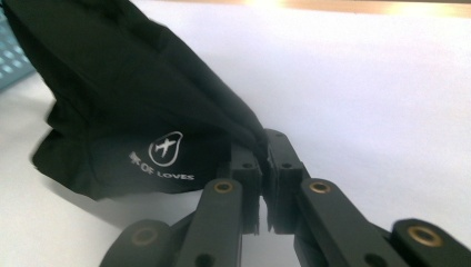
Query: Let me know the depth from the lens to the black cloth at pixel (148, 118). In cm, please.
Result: 13.8 cm
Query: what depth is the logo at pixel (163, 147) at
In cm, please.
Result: 14.1 cm
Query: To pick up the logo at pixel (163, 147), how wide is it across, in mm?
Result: 16 mm
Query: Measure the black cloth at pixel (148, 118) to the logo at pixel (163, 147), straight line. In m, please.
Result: 0.019 m
